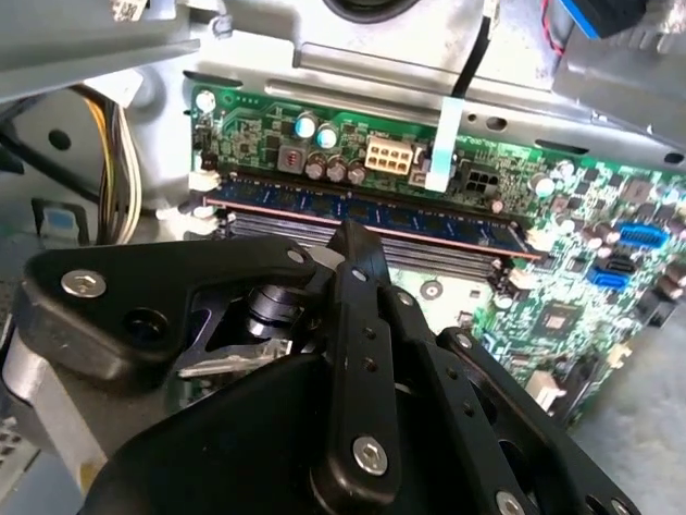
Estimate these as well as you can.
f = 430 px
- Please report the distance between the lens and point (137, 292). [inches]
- 2.9 inches
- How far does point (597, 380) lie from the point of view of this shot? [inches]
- 9.9 inches
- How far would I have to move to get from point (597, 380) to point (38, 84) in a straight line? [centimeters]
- 29.0 centimeters
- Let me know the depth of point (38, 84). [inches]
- 3.2 inches
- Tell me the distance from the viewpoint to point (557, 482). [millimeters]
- 81 millimeters
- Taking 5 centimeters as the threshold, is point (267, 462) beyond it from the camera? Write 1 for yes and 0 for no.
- 1
